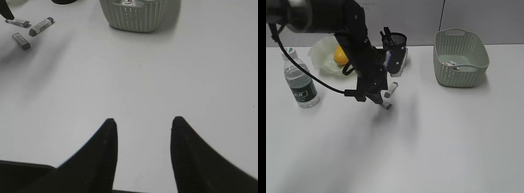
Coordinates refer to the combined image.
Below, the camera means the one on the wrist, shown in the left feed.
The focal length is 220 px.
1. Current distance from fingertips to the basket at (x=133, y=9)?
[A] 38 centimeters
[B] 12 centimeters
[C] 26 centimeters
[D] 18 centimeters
[A] 38 centimeters
